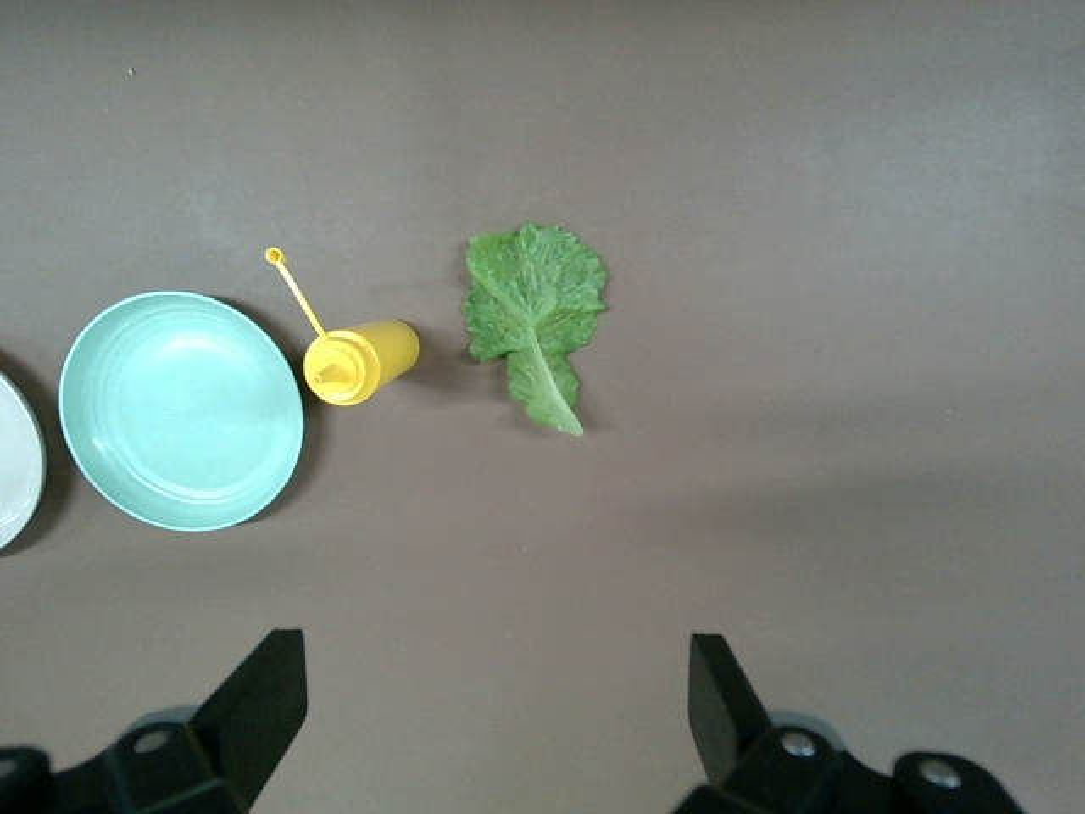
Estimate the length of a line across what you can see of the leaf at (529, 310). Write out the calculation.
True size: about 13.9 cm
Opposite edges: (514, 398), (545, 226)
Apparent size = sqrt((545 - 514)^2 + (398 - 226)^2) = 175 px
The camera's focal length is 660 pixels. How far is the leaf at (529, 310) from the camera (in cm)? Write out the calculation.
Distance = focal length * true size / apparent size = 660 * 13.9 / 175 = 52.4 cm
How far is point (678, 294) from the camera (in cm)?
53.5
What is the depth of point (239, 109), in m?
0.511
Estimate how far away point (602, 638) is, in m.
0.590
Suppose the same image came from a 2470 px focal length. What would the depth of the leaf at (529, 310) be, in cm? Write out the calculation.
Distance = focal length * true size / apparent size = 2470 * 13.9 / 175 = 196.2 cm
